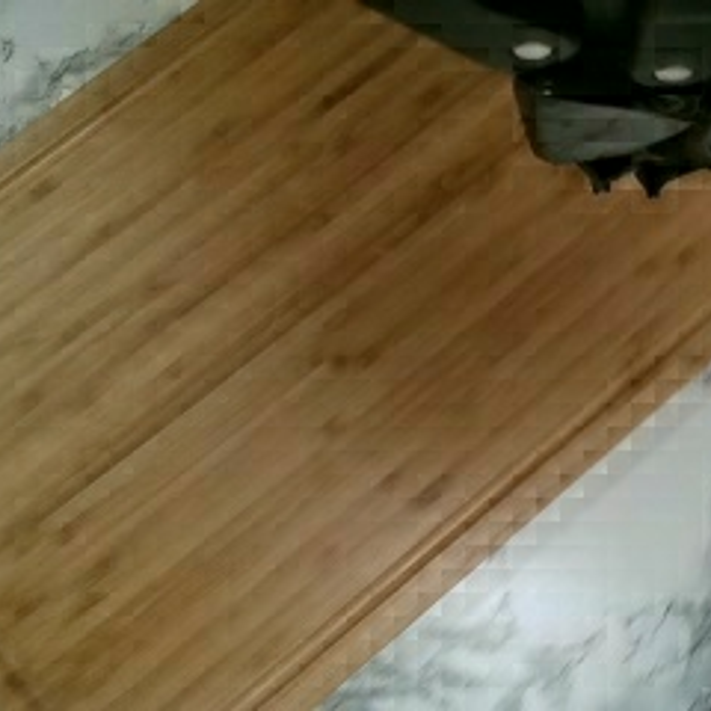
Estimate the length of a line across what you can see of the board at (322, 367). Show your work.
True span ~ 29.6 cm
Edge pixels: (102, 74), (472, 567)
Span in the image = sqrt((472 - 102)**2 + (567 - 74)**2) = 616 px
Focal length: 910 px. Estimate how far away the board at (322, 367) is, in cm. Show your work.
Depth = focal length * true span / span in the image = 910 * 29.6 / 616 = 43.7 cm
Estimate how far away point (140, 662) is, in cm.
38.9
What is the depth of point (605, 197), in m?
0.432
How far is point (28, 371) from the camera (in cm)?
41.6
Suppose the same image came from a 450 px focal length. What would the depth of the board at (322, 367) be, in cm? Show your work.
Depth = focal length * true span / span in the image = 450 * 29.6 / 616 = 21.6 cm
